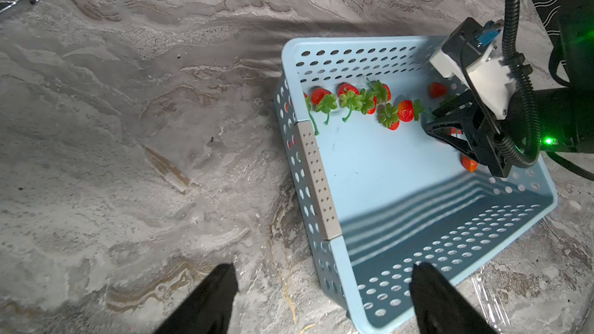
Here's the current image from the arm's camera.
Prompt: Is the blue basket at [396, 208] still farther away than 37 cm along the line the tool tip is pointing? Yes or no?
Response: No

Prompt: My fingers vs the blue basket: how far apart, left to right?
Response: Right 8.1 cm

Prompt: The strawberry at [437, 89]: how far in front of the fingers, along the direction the hand points?
Response: Approximately 31.1 cm

Prompt: Give the distance from the end effector fingertips to the red berry at [406, 115].
Response: Approximately 27.9 cm

